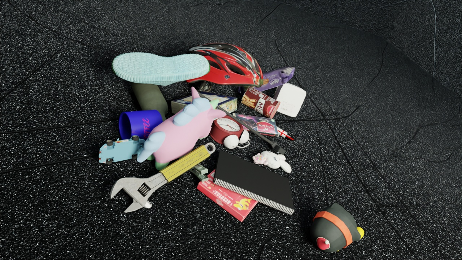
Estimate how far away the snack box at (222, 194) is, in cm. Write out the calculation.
Edges: (199, 182), (246, 217)
Physical size ≈ 14.0 cm
Size in pixels = √((246 - 199)² + (217 - 182)²) = 59 px
Focal length ≈ 330 px
Distance = focal length × physical size / size in pixels = 330 × 14.0 / 59 = 78.3 cm
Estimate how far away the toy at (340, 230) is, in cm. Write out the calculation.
Edges: (313, 240), (353, 217)
Physical size ≈ 10.8 cm
Size in pixels = √((353 - 313)² + (240 - 217)²) = 46 px
Distance = focal length × physical size / size in pixels = 330 × 10.8 / 46 = 77.5 cm
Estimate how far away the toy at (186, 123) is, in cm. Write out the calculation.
Edges: (199, 94), (137, 161)
Physical size ≈ 21.8 cm
Size in pixels = √((199 - 137)² + (161 - 94)²) = 91 px
Distance = focal length × physical size / size in pixels = 330 × 21.8 / 91 = 79.1 cm
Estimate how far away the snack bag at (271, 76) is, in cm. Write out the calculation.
Edges: (238, 89), (294, 72)
Physical size ≈ 21.4 cm
Size in pixels = √((294 - 238)² + (89 - 72)²) = 59 px
Distance = focal length × physical size / size in pixels = 330 × 21.4 / 59 = 119.7 cm
